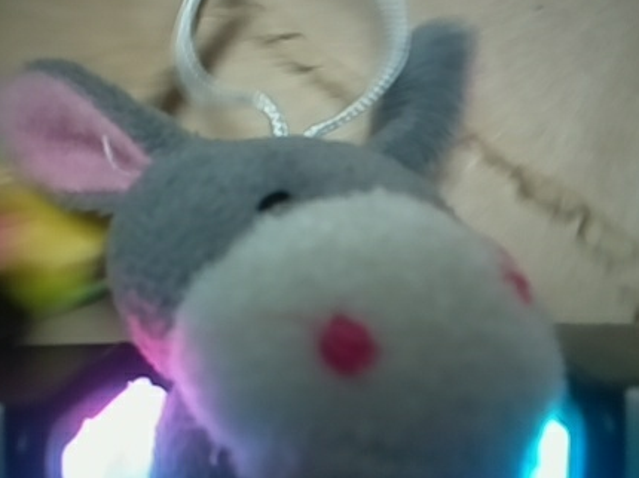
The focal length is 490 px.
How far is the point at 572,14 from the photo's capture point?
7.7cm

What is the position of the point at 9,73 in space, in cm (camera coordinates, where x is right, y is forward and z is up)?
(-5.7, 8.4, 3.0)

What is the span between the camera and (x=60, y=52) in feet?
0.27

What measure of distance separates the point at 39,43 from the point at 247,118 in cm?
4.3

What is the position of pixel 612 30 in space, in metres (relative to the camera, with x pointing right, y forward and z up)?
(0.047, 0.076, 0.033)

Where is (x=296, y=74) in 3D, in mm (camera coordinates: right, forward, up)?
(-4, 81, 28)

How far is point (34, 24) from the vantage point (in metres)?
0.08

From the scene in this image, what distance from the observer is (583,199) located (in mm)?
76

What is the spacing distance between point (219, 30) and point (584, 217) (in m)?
0.07

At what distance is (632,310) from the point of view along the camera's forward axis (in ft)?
0.24

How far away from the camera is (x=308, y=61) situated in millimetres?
81

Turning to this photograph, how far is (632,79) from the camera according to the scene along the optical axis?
0.08 metres

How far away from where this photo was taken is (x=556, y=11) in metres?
0.08

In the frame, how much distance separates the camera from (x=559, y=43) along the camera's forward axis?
0.253ft
